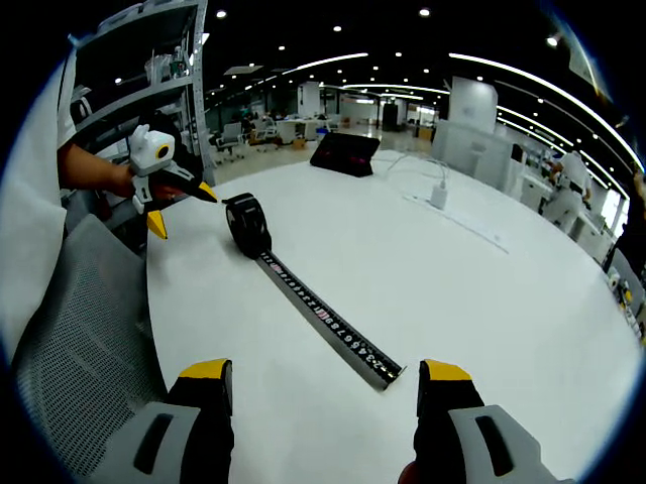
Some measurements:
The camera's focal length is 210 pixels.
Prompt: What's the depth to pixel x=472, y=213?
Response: approx. 423 mm

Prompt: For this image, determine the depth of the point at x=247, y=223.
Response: approx. 285 mm

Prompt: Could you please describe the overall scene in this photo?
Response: A large white table stands in a spacious, open office-like room with a dark ceiling and bright strip lights. A black tape measure lies on the table with its blade pulled out, and a dark object and a small white item with a cable sit further back. On the left, a person's hand holds a white gripper with yellow tips, near a metal shelving unit and a grey mesh chair.

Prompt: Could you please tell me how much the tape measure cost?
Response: Sorry, the photo can't show that.

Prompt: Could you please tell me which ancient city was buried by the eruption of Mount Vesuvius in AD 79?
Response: Pompeii was buried by the eruption of Mount Vesuvius in AD 79, as was nearby Herculaneum.

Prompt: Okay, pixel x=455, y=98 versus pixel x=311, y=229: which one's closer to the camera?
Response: pixel x=311, y=229

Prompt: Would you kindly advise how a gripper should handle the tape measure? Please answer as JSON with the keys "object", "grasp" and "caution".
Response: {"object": "tape measure", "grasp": "Hold the black body firmly from its sides", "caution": "Keep clear of the blade's edges, and let it retract slowly in case it snaps back"}

